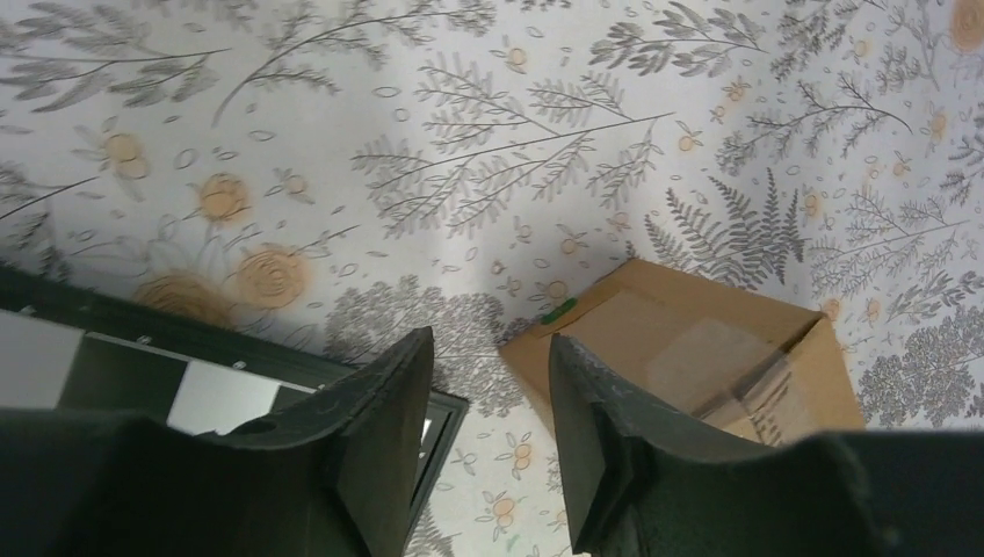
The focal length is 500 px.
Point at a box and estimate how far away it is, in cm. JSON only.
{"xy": [732, 353], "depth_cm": 18.1}
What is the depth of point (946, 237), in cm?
36.6
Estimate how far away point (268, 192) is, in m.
0.214
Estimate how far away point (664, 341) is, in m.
0.206
